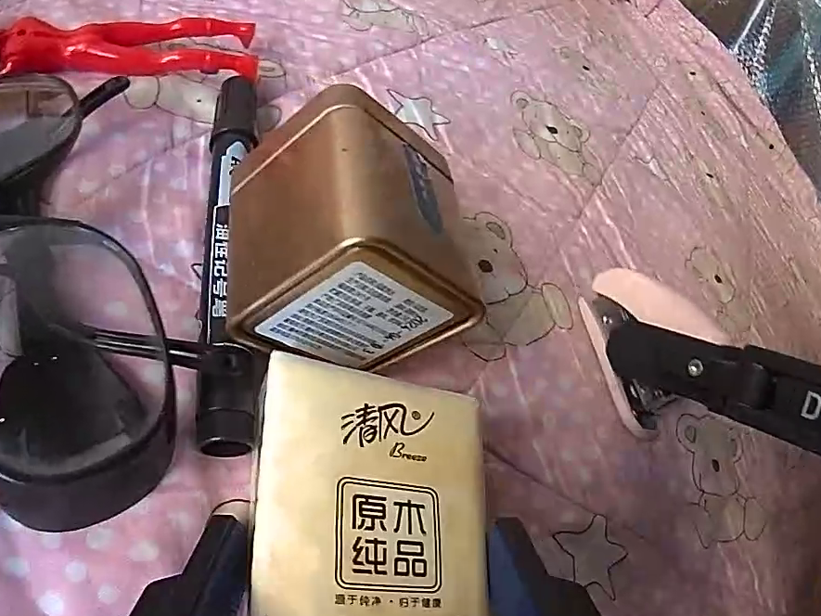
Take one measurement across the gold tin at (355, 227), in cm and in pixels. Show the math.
Physical size ≈ 5.9 cm
Edge pixels: (224, 260), (456, 203)
Size in the image = √((456 − 224)² + (260 − 203)²) = 239 px
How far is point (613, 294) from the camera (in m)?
0.188
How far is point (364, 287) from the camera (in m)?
0.118
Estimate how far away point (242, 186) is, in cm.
14.0
